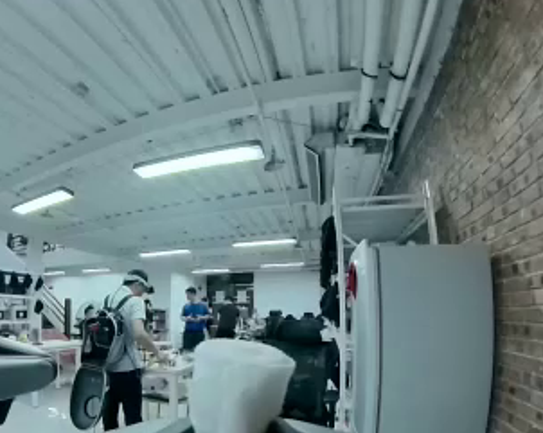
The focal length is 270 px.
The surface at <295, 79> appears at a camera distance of 2.0 metres.
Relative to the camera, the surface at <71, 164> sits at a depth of 2.3 metres.
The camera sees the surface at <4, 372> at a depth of 0.1 metres.
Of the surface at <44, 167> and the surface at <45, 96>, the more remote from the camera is the surface at <44, 167>.
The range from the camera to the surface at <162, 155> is 2.8 metres.
